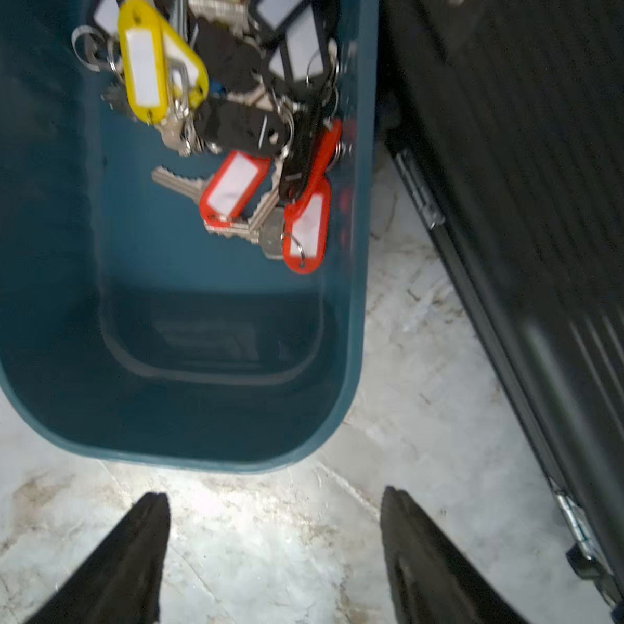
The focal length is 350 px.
If the picture were flipped upside down, would the yellow tag at column 144, row 61 be above the red tag at column 233, row 185?
no

Using only one horizontal arrow key, which one, right or left, walks a crosshair from the yellow tag at column 144, row 61 onto the keys at column 244, row 134?
right

Reading the image from its left edge, does the yellow tag at column 144, row 61 come later than the keys at column 244, row 134?
no

